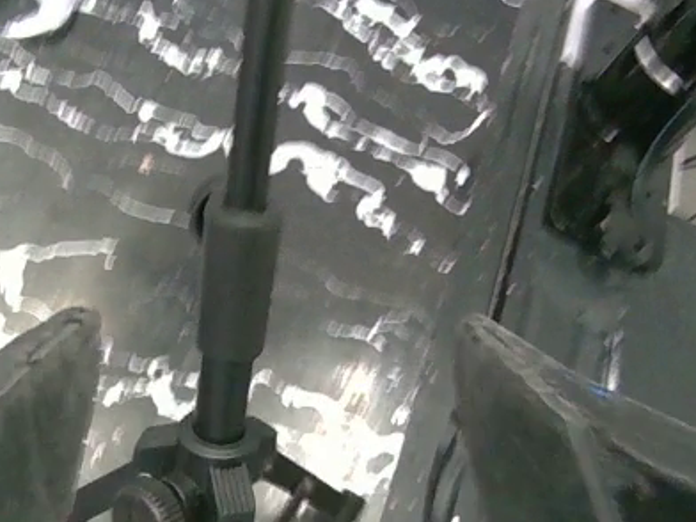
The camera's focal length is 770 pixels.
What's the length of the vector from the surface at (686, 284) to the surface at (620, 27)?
190 mm
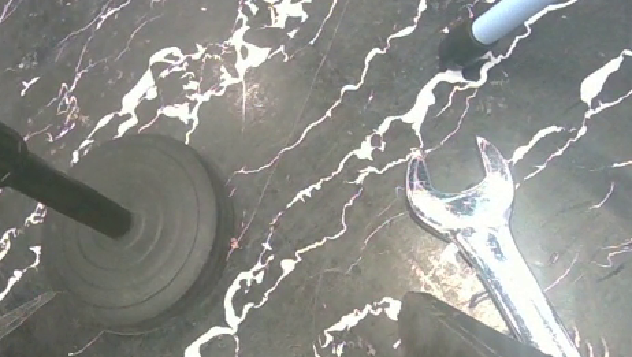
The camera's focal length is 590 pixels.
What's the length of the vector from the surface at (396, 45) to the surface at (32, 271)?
238 mm
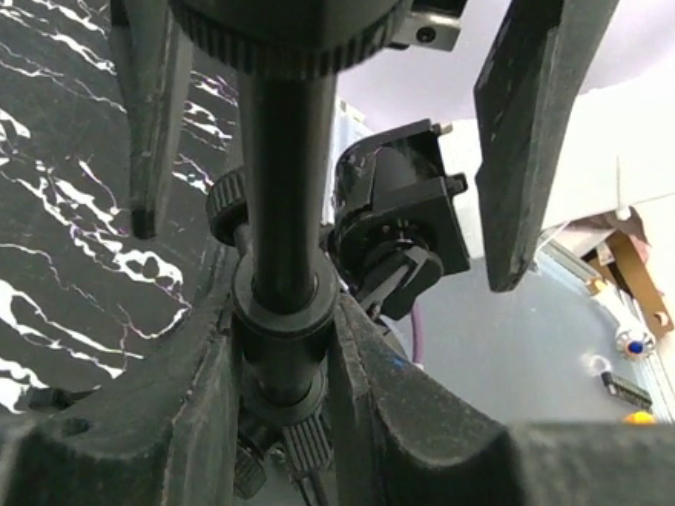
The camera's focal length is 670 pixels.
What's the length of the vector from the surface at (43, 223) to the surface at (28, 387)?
98 mm
